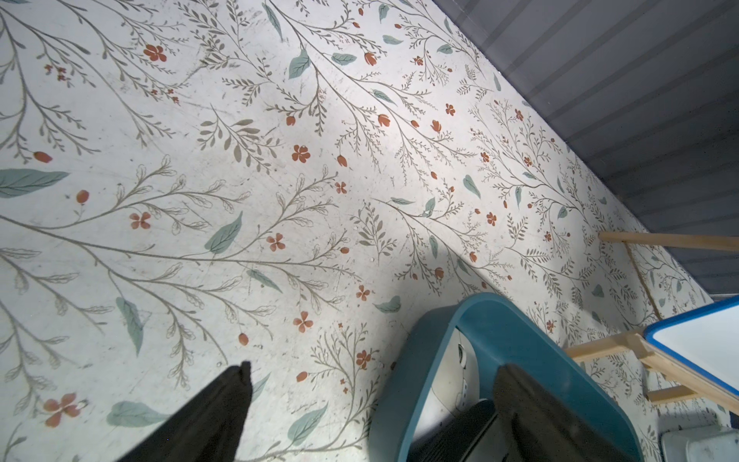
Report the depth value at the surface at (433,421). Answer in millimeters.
184

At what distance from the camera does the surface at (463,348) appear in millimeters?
221

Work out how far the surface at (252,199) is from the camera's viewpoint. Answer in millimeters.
208

